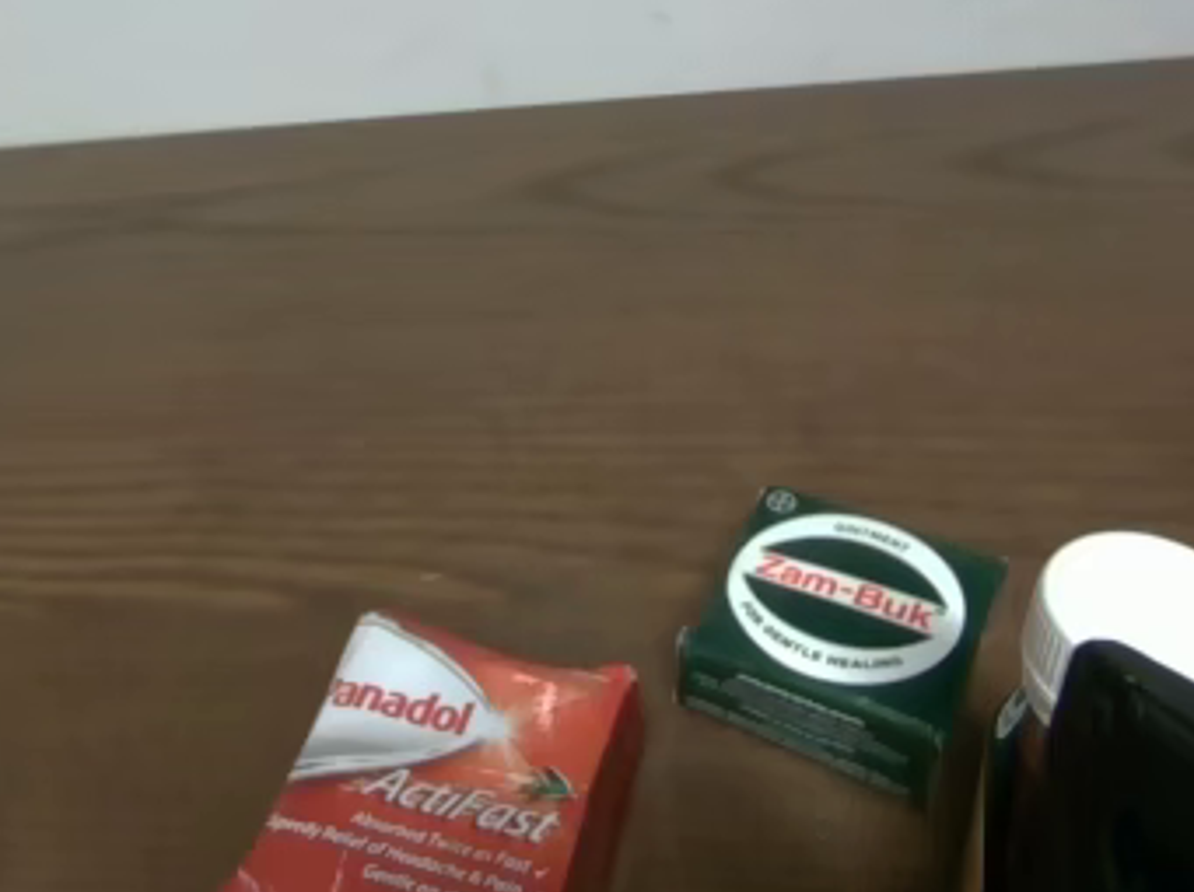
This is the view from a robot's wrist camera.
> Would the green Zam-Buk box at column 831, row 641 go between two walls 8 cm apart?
Yes
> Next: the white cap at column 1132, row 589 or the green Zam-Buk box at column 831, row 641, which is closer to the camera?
white cap
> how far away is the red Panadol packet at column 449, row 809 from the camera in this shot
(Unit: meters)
0.23
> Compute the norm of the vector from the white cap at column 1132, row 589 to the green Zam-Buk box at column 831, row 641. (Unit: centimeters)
11
